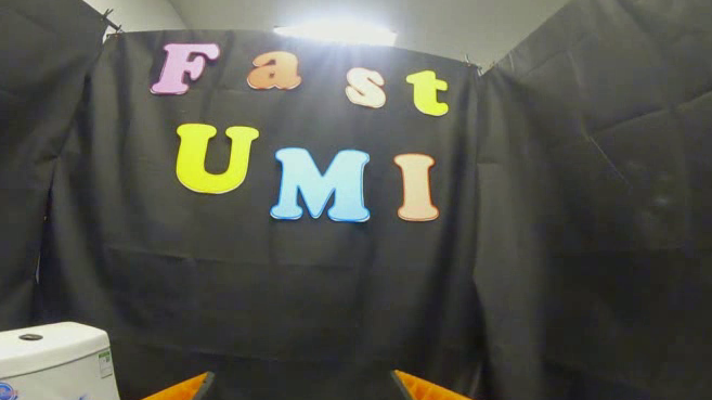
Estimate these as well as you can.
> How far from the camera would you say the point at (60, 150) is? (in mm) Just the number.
1028
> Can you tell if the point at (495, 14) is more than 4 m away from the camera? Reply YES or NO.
NO
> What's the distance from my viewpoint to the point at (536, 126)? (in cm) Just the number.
112.2
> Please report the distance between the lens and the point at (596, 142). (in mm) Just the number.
827
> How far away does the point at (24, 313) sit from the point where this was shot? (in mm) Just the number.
752
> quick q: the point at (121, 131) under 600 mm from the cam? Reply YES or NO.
NO
